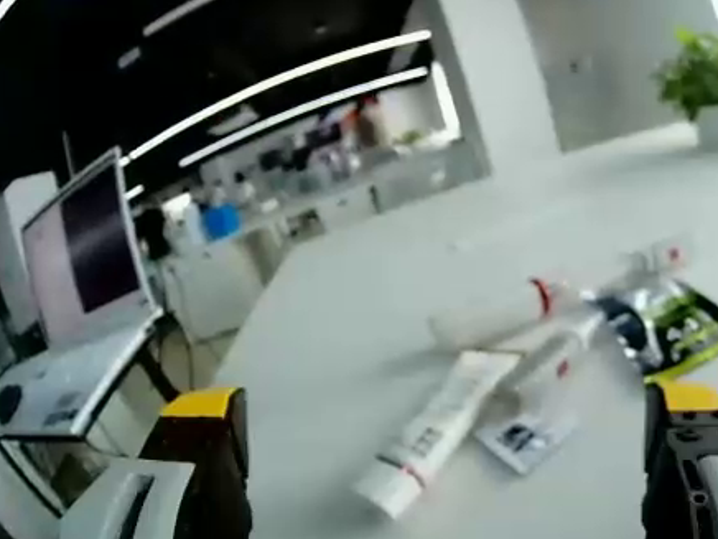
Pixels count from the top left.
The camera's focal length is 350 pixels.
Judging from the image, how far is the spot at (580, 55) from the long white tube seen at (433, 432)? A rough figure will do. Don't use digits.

Three hundred twenty-five centimetres.

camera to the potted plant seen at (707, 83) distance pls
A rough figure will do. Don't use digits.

Forty-seven centimetres.

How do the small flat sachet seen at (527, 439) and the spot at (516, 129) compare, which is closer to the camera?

The small flat sachet seen at (527, 439).

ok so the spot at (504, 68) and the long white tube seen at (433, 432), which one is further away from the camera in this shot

The spot at (504, 68).

